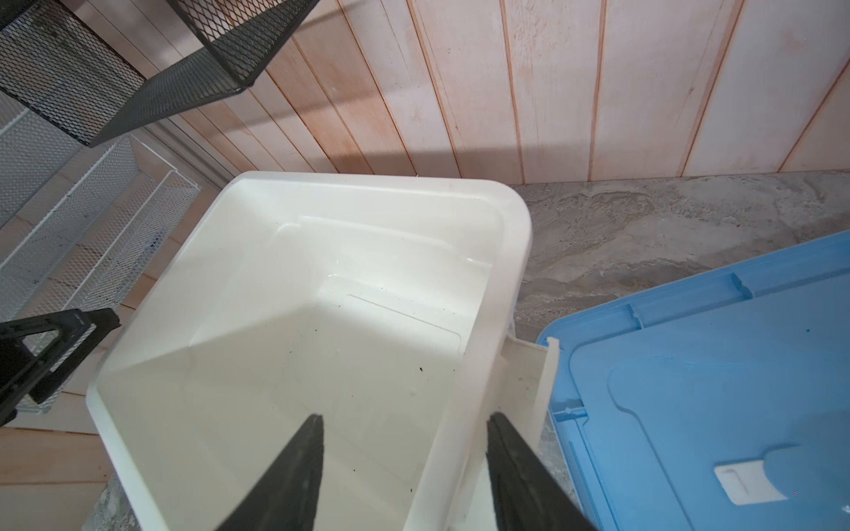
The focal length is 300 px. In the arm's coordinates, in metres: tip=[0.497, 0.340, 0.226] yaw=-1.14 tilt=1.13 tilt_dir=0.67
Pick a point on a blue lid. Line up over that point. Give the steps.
Blue lid: at (704, 379)
Where the gripper would land: (437, 439)
Error right in the picture: about 0.148 m
Error up in the picture: about 0.043 m
Picture right, in the arm's axes = (cos(yaw), sin(yaw)) = (cos(-1.14), sin(-1.14)) = (0.418, -0.909)
Picture up, in the arm's axes = (-sin(yaw), cos(yaw)) = (0.909, 0.418)
Move = error right * picture right + error up * picture up = 0.148 * (0.418, -0.909) + 0.043 * (0.909, 0.418) = (0.101, -0.117) m
Target = tip + move = (0.497, 0.340) + (0.101, -0.117) = (0.598, 0.223) m
Length of the move = sqrt(0.101^2 + (-0.117)^2) = 0.155 m
Lined up before moving (within 0.02 m)? 0.155 >= 0.02, so no
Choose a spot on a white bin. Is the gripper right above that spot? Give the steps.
White bin: at (332, 297)
Where the gripper would land: (437, 439)
Error right in the picture: about -0.202 m
Error up in the picture: about 0.184 m
Picture right, in the arm's axes = (cos(yaw), sin(yaw)) = (cos(-1.14), sin(-1.14)) = (0.418, -0.909)
Picture up, in the arm's axes = (-sin(yaw), cos(yaw)) = (0.909, 0.418)
Move = error right * picture right + error up * picture up = -0.202 * (0.418, -0.909) + 0.184 * (0.909, 0.418) = (0.083, 0.261) m
Target = tip + move = (0.497, 0.340) + (0.083, 0.261) = (0.580, 0.601) m
Length of the move = sqrt(0.083^2 + 0.261^2) = 0.274 m
Lined up (within 0.02 m)? 0.274 >= 0.02, so no
